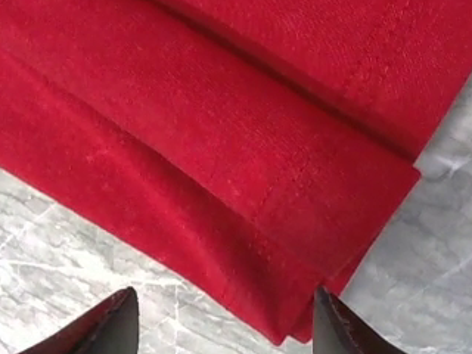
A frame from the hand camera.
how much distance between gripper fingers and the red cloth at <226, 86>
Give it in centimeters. Roughly 5.6 cm.
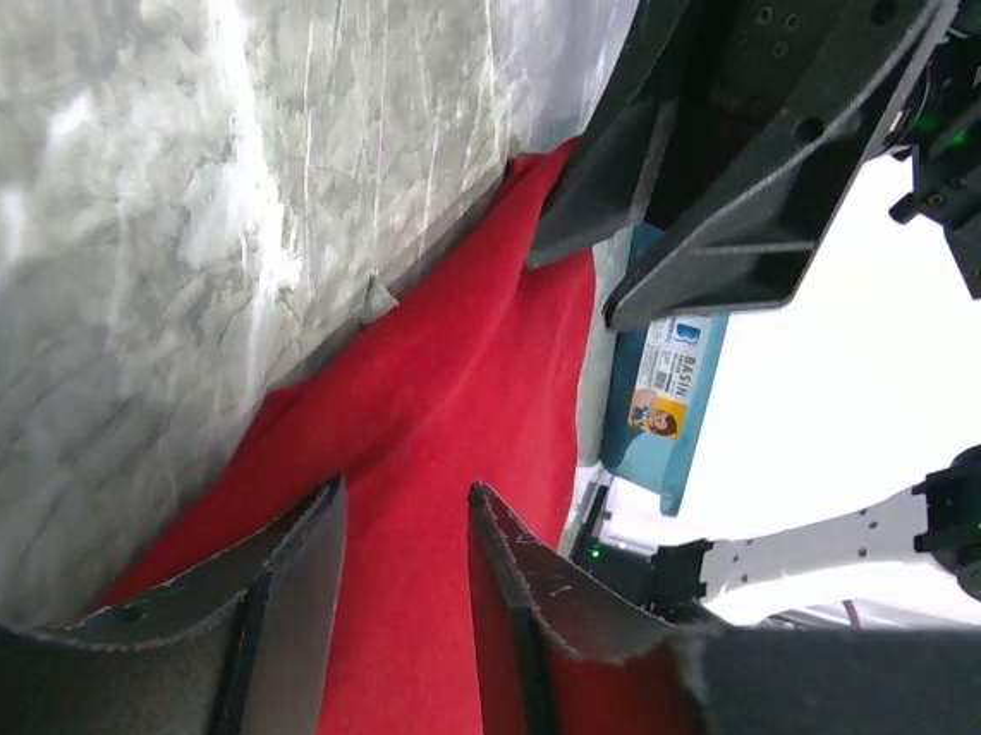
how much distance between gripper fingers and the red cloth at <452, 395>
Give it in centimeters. Roughly 5.2 cm.
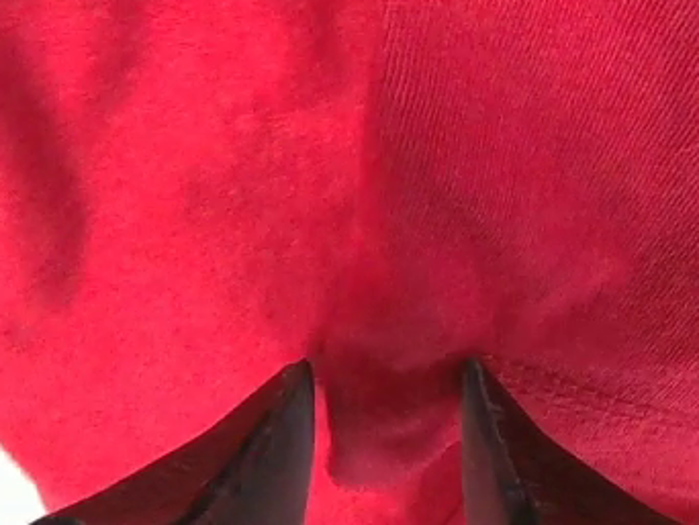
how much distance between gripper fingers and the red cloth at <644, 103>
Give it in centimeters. Roughly 7.0 cm.
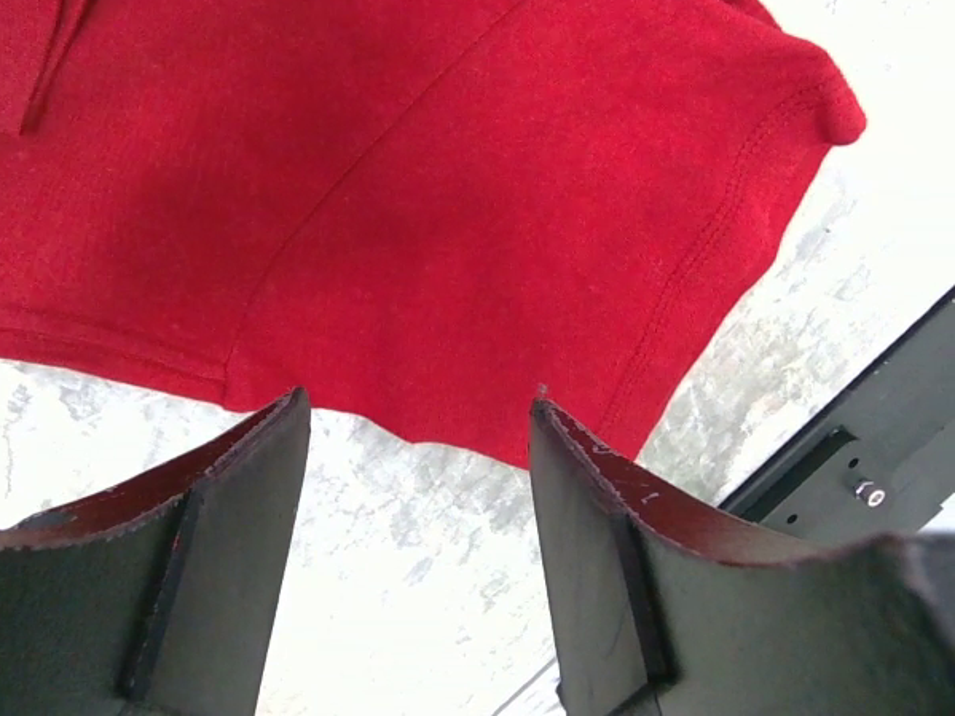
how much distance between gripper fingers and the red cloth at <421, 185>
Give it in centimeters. Roughly 8.0 cm.
